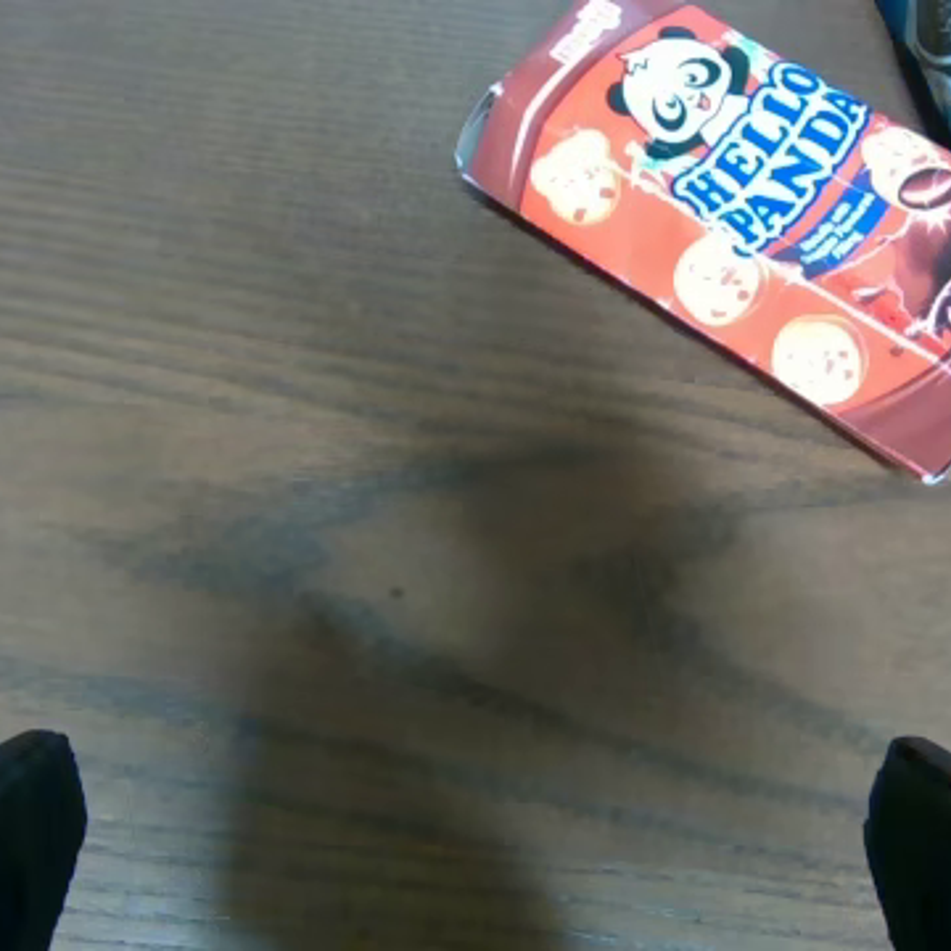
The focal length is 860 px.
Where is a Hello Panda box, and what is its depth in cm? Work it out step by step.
Location: (817, 239)
Edges: (698, 329), (844, 93)
Span in pixels = √((844 − 698)² + (329 − 93)²) = 278 px
True span ≈ 6.7 cm
Distance = focal length × true span ÷ span in pixels = 860 × 6.7 ÷ 278 = 20.7 cm
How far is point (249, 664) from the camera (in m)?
0.195
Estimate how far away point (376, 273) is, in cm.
23.4
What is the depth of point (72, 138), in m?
0.246
